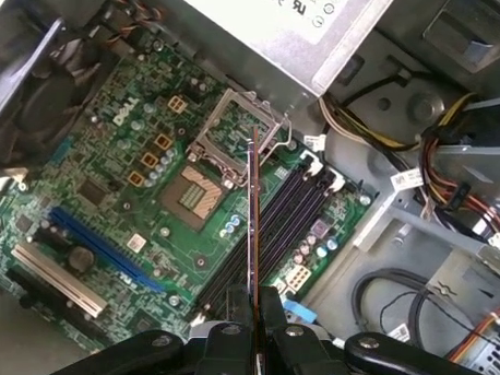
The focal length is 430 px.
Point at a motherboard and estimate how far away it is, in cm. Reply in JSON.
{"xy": [119, 241], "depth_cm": 35.2}
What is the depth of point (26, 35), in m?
0.210
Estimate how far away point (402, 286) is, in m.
0.352
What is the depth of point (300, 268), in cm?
33.5
